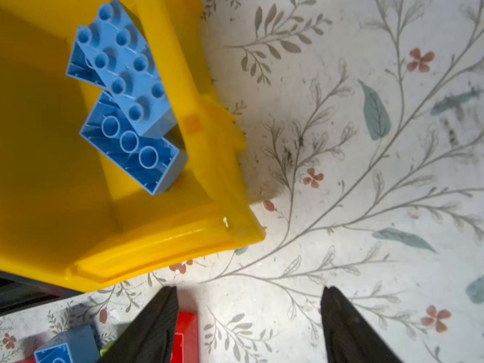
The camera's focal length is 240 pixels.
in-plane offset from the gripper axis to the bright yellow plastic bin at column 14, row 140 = Left by 12.9 centimetres; up by 4.2 centimetres
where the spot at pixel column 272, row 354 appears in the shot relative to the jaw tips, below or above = Below
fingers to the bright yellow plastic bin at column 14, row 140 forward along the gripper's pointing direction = 5.6 centimetres
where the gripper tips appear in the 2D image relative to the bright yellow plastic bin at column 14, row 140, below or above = Below
